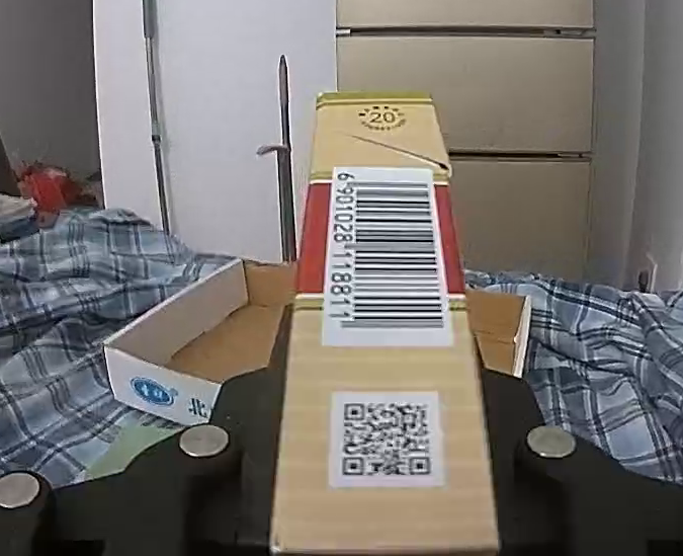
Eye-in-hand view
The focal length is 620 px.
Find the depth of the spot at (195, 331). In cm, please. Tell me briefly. Approximately 47 centimetres.
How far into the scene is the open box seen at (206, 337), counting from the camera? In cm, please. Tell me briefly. About 47 centimetres.
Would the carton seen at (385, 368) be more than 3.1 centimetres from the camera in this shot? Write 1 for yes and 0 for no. 1
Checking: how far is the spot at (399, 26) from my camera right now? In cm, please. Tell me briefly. Looks like 115 centimetres.
